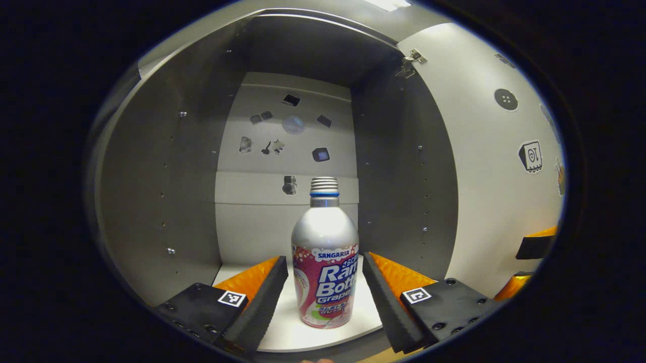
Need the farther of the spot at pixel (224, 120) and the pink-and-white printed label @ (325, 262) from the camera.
The spot at pixel (224, 120).

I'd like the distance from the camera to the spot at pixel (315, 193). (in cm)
It's about 13.8 cm away.

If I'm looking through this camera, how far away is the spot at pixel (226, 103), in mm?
Looks like 286 mm.

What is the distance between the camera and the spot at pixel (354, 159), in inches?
About 17.1 in.

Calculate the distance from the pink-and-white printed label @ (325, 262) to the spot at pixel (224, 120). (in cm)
Around 39.4 cm.

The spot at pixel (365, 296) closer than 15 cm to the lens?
no

